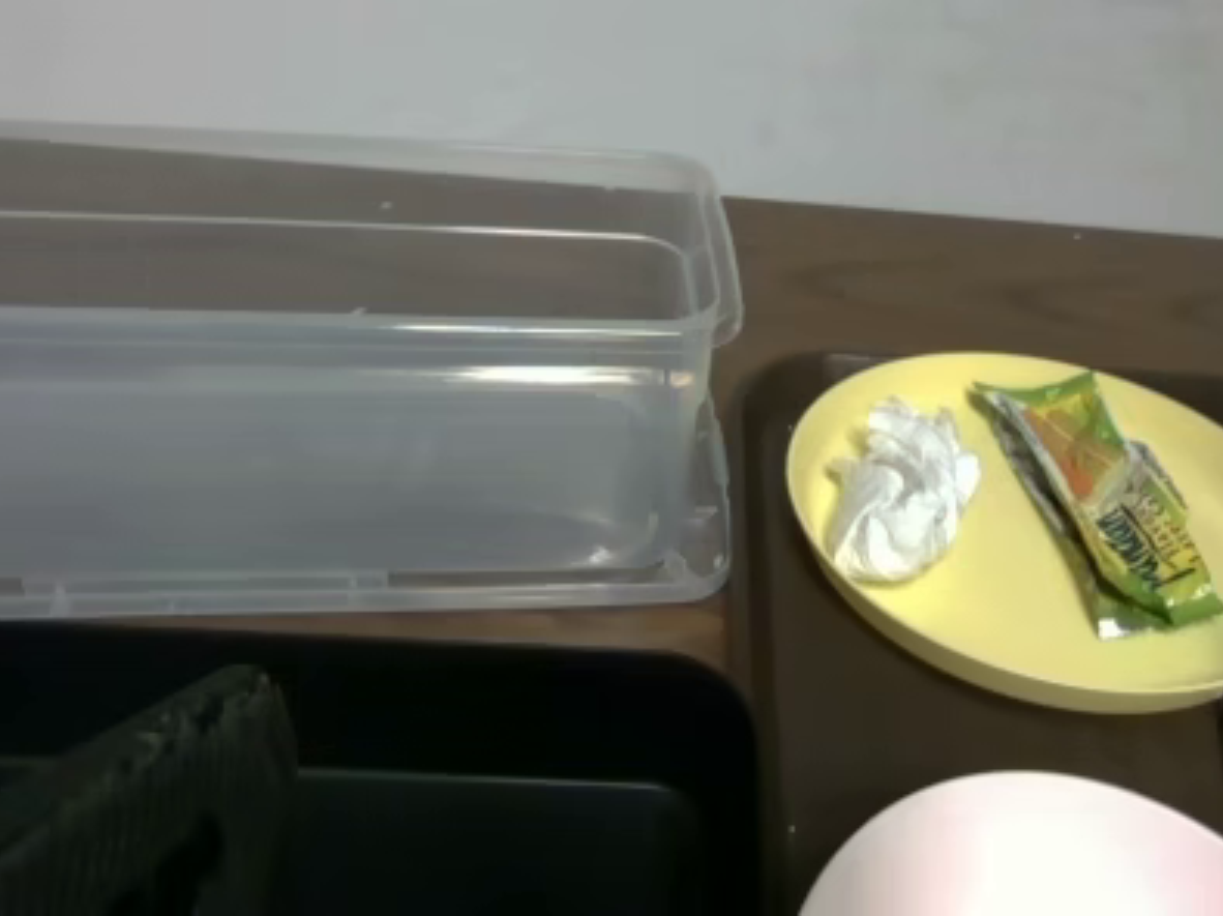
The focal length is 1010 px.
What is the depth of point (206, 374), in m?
0.279
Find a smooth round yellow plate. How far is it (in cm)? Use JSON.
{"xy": [988, 619], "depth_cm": 32.1}
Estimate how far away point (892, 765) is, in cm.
27.8
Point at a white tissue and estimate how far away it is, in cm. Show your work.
Position in the image: (914, 476)
Edges: (834, 465), (956, 520)
Span in the image = √((956 − 834)² + (520 − 465)²) = 134 px
Physical span ≈ 4.6 cm
Depth = focal length × physical span ÷ span in the image = 1010 × 4.6 ÷ 134 = 34.7 cm
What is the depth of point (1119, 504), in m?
0.354
